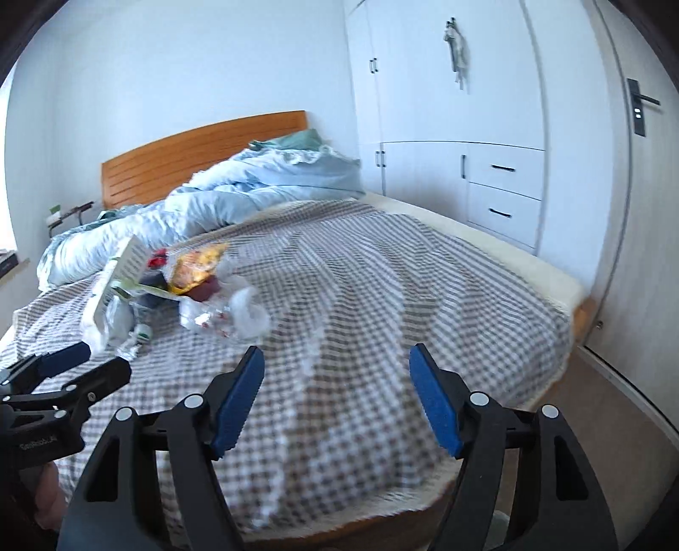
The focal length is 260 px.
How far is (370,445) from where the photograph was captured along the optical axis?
0.623ft

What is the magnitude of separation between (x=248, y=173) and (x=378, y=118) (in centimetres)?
132.1

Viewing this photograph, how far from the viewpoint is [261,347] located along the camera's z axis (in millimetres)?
308

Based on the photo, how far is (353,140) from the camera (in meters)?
2.045

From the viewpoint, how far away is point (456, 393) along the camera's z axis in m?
0.077

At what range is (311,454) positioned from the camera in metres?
0.190

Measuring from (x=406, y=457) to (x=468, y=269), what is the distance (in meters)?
0.357

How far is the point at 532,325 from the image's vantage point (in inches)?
11.02

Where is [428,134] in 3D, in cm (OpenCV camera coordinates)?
(50.9, -82.5, 124.2)

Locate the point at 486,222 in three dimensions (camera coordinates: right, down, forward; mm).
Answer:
(703, -278, 1074)

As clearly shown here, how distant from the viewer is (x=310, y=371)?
0.853ft

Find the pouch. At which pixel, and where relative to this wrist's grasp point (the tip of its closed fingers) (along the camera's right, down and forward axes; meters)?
[197, 262], offset (-0.235, -0.068, 0.265)

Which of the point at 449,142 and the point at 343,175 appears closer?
the point at 343,175

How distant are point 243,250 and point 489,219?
3.442 ft

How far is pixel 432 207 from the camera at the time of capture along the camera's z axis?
1.428 meters

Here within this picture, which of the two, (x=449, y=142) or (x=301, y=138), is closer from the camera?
(x=301, y=138)

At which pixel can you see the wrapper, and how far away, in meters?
(225, 316), 0.309 meters

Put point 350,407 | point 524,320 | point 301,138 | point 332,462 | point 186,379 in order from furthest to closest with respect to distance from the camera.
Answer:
1. point 301,138
2. point 524,320
3. point 186,379
4. point 350,407
5. point 332,462

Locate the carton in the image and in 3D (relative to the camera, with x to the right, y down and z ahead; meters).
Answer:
[113,283], at (-0.421, 0.005, 0.355)

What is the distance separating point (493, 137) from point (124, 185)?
94.59 inches
